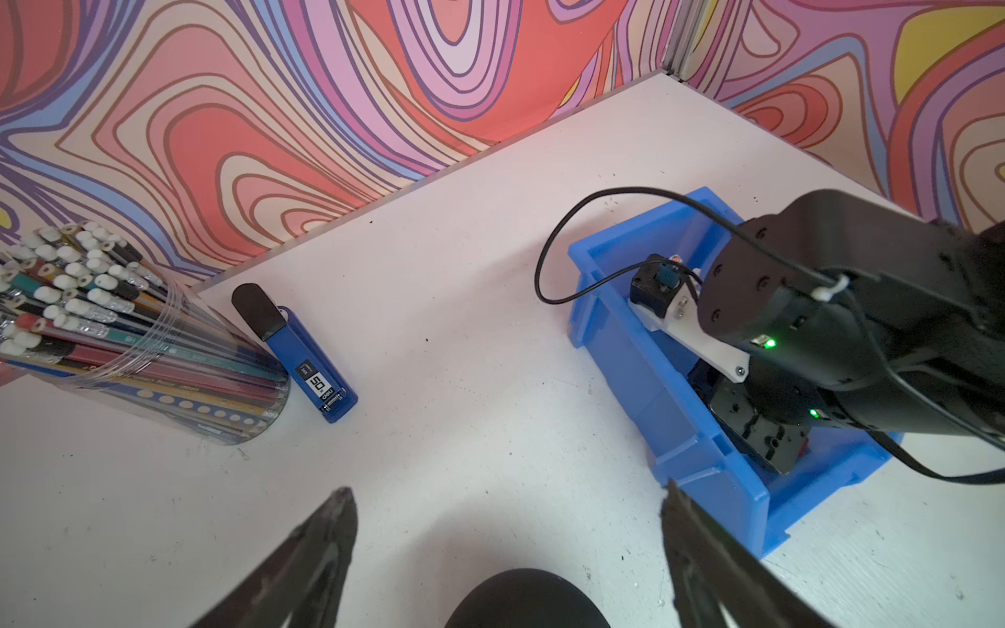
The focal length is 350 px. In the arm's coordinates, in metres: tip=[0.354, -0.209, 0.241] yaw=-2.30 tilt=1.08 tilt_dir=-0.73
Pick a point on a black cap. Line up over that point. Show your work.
Black cap: at (528, 602)
Going straight down, the gripper lands at: (504, 549)
Error right in the picture ≈ 0.013 m
Error up in the picture ≈ -0.026 m
Picture right, in the arm's axes = (cos(yaw), sin(yaw)) = (cos(-2.30), sin(-2.30)) = (-0.666, -0.746)
Picture up, in the arm's axes = (-sin(yaw), cos(yaw)) = (0.746, -0.666)
Move = error right × picture right + error up × picture up = 0.013 × (-0.666, -0.746) + (-0.026) × (0.746, -0.666) = (-0.028, 0.008) m
Goal = tip + move = (0.354, -0.209) + (-0.028, 0.008) = (0.326, -0.201) m
Length of the move = √((-0.028)² + 0.008²) = 0.029 m
Lined up already (within 0.02 m)? 0.029 ≥ 0.02, so no
